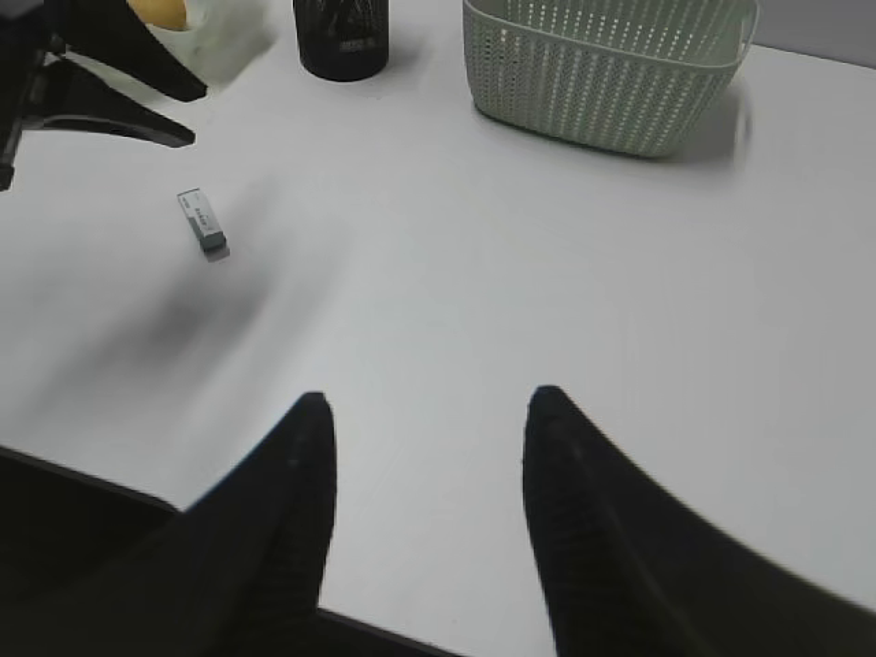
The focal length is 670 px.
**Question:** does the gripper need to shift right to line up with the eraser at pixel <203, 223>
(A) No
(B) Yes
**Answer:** A

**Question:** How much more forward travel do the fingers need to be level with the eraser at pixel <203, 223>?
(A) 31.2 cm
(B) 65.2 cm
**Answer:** A

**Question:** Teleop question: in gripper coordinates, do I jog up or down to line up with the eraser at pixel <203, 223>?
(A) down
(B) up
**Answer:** A

